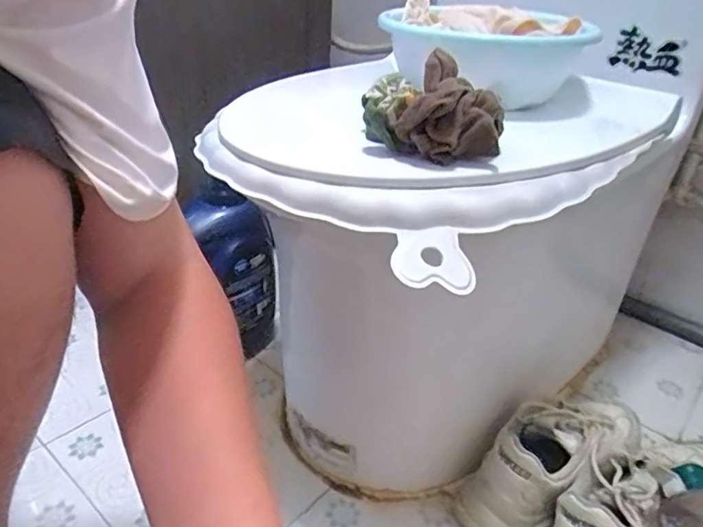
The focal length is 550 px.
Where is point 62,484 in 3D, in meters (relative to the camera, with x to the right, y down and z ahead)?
(-0.335, 0.256, 0.635)

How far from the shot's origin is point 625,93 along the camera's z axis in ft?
2.00

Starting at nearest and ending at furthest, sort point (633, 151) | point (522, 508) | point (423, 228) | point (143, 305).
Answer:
point (143, 305)
point (423, 228)
point (633, 151)
point (522, 508)

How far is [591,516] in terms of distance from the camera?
0.51 m

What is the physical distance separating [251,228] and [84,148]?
20.78 inches

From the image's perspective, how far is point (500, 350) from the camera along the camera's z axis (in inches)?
27.49

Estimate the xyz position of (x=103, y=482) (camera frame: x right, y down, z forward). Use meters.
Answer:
(-0.288, 0.254, 0.636)

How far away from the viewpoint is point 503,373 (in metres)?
0.71

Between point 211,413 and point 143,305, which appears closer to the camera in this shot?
point 211,413

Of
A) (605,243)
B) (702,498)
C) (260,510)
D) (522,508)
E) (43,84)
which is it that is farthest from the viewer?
(605,243)

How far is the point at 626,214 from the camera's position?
811 mm

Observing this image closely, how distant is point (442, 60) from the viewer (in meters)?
0.41

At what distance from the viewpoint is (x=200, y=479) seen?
0.934ft

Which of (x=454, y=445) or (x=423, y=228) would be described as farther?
(x=454, y=445)

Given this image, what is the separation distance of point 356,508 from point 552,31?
1.907 ft

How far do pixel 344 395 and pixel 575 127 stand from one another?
1.523 feet

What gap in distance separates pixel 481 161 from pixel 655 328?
796 mm

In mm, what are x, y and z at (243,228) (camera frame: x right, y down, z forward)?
(-152, -49, 773)

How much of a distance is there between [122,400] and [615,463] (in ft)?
1.67

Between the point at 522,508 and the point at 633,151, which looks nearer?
the point at 633,151

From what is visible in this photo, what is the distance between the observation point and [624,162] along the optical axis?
514mm

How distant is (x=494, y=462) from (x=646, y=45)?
51.7 centimetres

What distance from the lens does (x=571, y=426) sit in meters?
0.65
